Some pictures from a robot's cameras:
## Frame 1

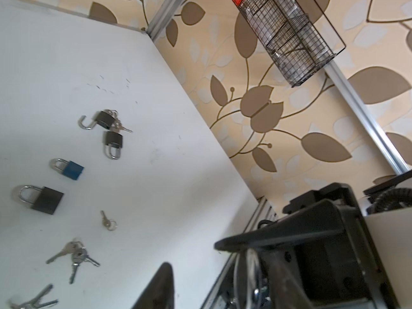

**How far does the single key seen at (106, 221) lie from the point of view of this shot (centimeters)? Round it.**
38

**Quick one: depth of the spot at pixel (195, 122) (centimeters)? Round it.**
72

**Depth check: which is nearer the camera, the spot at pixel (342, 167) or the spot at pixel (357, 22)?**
spot at pixel (357, 22)

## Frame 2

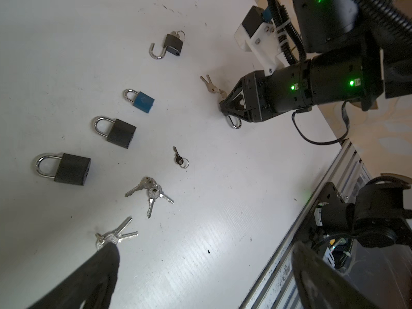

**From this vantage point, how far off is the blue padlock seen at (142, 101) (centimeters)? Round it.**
26

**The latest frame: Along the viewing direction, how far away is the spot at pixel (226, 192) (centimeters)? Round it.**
30

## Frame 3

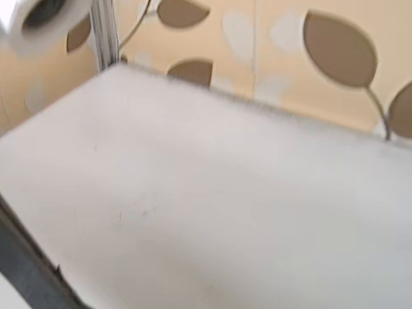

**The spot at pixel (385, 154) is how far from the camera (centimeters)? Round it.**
61

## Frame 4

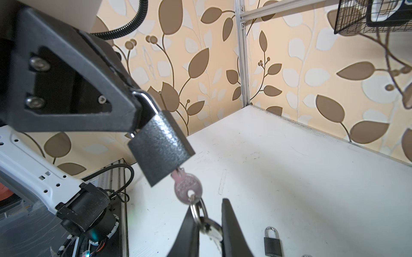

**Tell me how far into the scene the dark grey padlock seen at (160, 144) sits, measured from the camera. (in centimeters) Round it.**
8

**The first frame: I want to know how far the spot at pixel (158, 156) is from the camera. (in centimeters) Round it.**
53

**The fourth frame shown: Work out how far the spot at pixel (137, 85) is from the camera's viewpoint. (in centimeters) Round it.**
9

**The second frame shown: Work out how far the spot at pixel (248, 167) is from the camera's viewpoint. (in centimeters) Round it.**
34

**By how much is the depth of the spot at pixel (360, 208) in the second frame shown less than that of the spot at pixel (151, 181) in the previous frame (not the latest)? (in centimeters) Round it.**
28

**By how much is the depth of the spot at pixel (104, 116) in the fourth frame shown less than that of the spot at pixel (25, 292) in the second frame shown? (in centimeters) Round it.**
9

